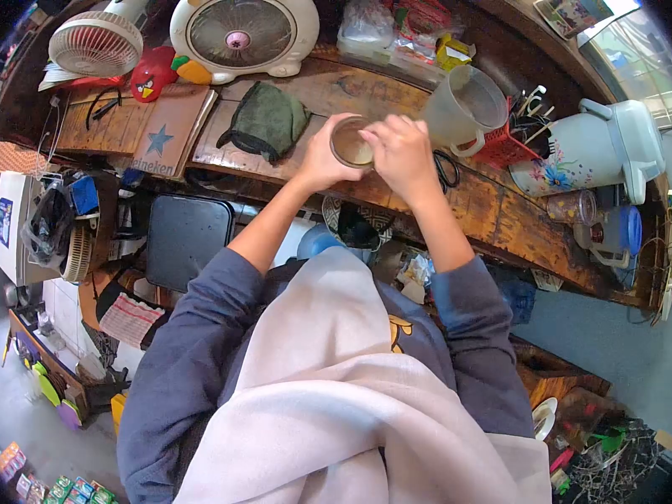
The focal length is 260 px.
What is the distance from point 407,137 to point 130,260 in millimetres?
1092

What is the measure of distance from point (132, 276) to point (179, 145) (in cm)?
80.6

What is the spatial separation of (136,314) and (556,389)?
1463mm

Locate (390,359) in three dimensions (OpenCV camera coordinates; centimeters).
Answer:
(4.1, 8.0, 17.8)

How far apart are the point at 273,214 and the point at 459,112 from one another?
0.386 metres

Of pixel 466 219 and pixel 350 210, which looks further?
pixel 350 210

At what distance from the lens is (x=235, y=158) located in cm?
44.5

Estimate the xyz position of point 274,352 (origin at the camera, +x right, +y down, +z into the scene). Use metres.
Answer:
(-0.051, 0.083, 0.200)

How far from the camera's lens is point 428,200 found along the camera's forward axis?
0.930 feet

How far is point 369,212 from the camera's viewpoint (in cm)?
74.1

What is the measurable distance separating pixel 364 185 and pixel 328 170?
0.433 ft

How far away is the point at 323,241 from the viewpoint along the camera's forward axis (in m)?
1.121

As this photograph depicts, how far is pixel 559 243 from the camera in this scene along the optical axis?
1.738 ft

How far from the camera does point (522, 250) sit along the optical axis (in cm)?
52.0

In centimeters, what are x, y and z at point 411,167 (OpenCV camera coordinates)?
(8.4, -9.4, 27.0)

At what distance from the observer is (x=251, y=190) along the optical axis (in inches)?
34.14

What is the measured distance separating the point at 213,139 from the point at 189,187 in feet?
1.766

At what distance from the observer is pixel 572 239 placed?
1.756ft

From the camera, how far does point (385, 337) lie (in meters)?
0.240
